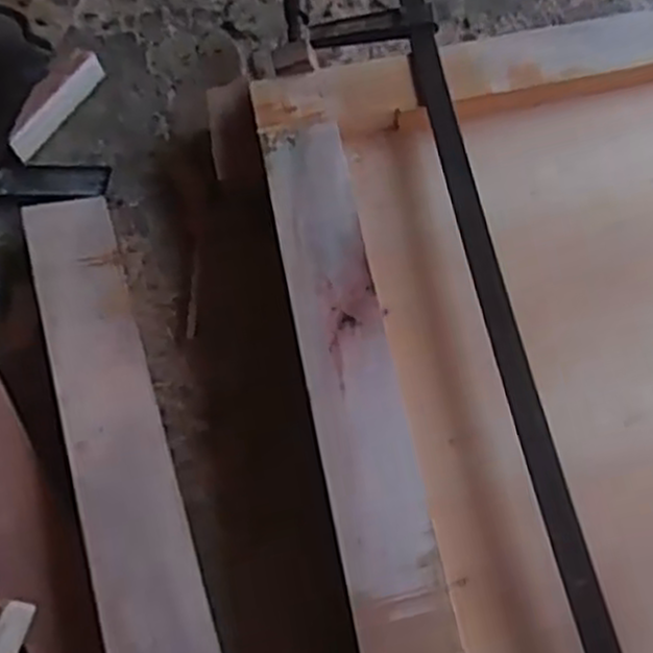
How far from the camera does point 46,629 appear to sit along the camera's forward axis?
0.700 m

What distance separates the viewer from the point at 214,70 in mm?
980

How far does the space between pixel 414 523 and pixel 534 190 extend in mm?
365

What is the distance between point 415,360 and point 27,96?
525mm

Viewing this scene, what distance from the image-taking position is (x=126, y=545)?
0.694 m

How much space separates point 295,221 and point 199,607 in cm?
35.3

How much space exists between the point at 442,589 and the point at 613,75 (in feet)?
1.811

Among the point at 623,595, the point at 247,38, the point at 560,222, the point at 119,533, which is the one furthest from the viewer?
the point at 247,38

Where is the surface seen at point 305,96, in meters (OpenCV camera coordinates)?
(-0.015, -0.236, 0.828)

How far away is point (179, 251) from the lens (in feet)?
2.833

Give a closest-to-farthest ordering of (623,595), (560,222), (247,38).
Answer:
(623,595) < (560,222) < (247,38)

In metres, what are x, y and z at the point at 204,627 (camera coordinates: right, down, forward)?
(-0.093, 0.247, 0.673)

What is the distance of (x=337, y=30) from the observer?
2.835 ft

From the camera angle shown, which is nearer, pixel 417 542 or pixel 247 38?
pixel 417 542

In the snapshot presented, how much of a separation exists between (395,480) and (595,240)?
325 mm

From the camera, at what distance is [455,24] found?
978mm

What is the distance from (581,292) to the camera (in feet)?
2.439

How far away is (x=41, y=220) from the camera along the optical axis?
2.767 ft

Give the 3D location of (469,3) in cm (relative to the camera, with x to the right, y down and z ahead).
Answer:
(18.8, -41.2, 98.8)

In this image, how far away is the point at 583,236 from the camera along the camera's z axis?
771mm

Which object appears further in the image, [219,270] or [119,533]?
[219,270]

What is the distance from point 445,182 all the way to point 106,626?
1.587 ft
